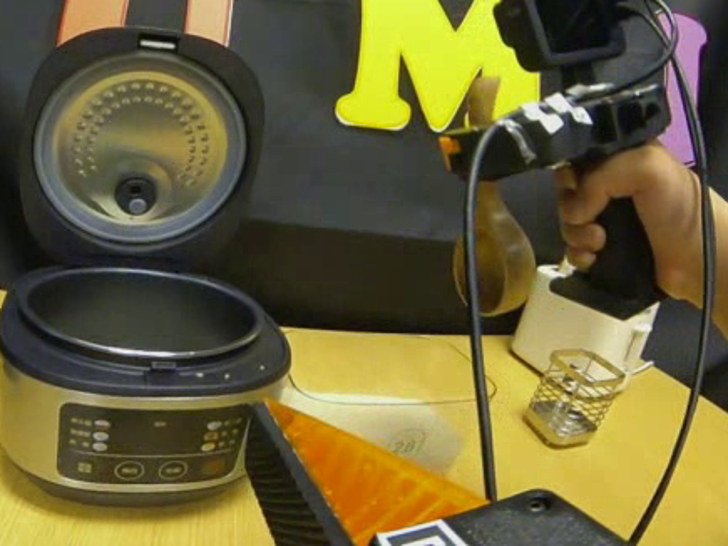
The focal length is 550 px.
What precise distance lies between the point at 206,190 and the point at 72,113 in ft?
0.472

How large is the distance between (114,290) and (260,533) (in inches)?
10.12

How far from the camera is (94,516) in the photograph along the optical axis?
0.307 metres

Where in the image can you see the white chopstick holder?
(579, 324)

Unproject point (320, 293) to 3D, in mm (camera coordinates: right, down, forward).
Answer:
(-66, 36, 816)

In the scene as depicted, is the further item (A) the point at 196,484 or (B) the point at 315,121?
(B) the point at 315,121

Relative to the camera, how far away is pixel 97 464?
0.929 feet

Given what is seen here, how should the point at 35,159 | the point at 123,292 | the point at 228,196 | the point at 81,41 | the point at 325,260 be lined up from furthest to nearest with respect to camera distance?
the point at 325,260 > the point at 228,196 > the point at 123,292 > the point at 35,159 > the point at 81,41

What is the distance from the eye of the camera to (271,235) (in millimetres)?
758

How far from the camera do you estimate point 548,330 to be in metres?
0.759

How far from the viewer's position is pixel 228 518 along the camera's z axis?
35.1 cm

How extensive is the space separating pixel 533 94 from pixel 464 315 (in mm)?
402

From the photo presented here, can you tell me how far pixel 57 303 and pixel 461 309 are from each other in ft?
2.166

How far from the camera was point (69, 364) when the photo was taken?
273mm

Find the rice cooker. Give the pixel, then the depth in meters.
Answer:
(136, 389), 0.274 meters

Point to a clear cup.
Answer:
(571, 397)

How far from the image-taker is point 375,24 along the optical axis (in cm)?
69.2

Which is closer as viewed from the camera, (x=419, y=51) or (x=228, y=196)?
(x=228, y=196)

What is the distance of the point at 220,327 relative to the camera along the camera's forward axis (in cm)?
41.0

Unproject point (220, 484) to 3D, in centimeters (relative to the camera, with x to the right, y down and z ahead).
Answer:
(-8.5, 17.2, 34.2)
